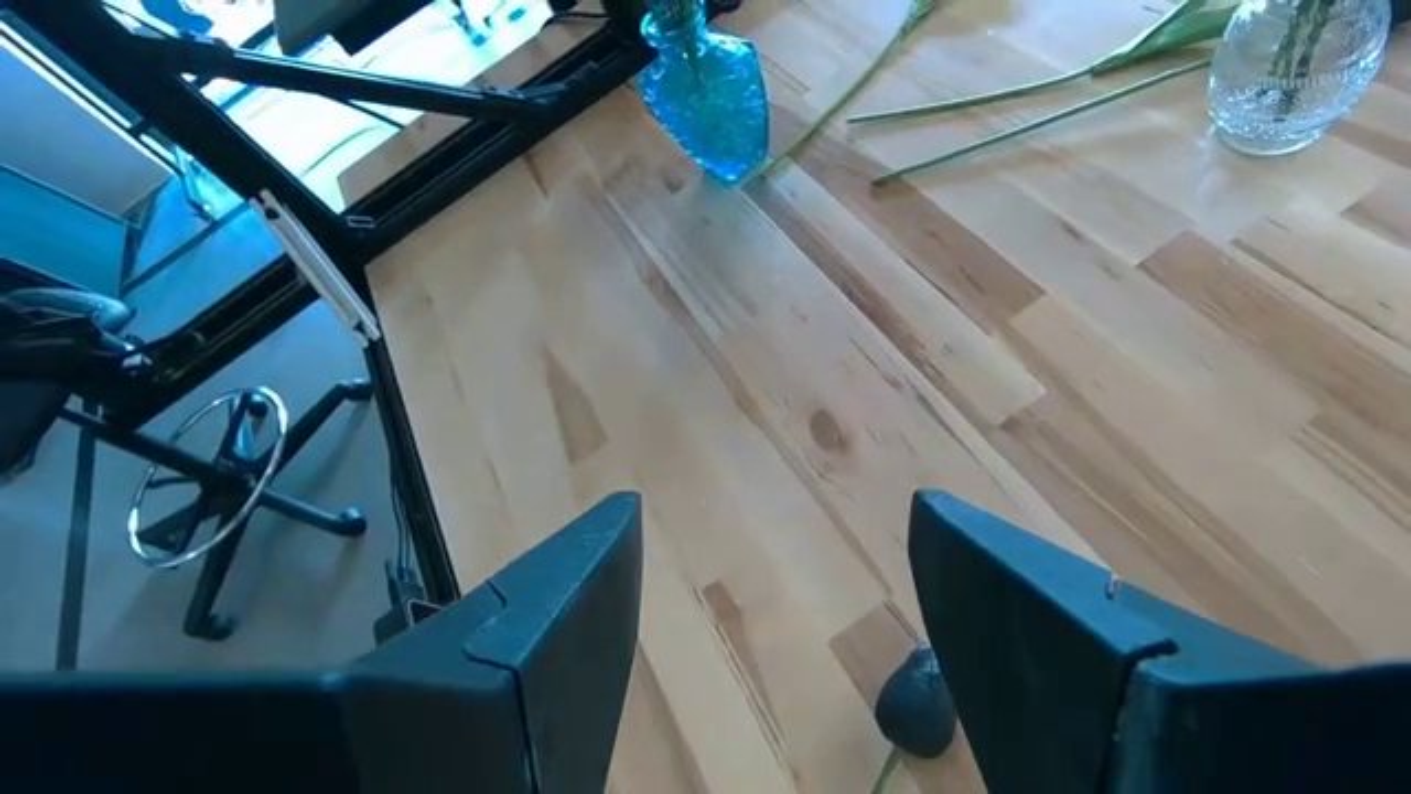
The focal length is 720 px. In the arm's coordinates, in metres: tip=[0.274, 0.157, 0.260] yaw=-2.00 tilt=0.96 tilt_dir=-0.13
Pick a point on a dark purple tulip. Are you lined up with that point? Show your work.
Dark purple tulip: pixel (913, 702)
Where the gripper would land if it went straight down: (972, 722)
Error right in the image ~ -0.022 m
Error up in the image ~ 0.007 m
Image right, in the arm's axes = (cos(yaw), sin(yaw)) = (cos(-2.00), sin(-2.00)) = (-0.416, -0.909)
Image up, in the arm's axes = (-sin(yaw), cos(yaw)) = (0.909, -0.416)
Move = error right * image right + error up * image up = -0.022 * (-0.416, -0.909) + 0.007 * (0.909, -0.416) = (0.016, 0.017) m
New position = tip + move = (0.274, 0.157) + (0.016, 0.017) = (0.290, 0.174) m
Distance to move = sqrt(0.016**2 + 0.017**2) = 0.023 m
Lined up (within 0.02 m)? 0.023 >= 0.02, so no
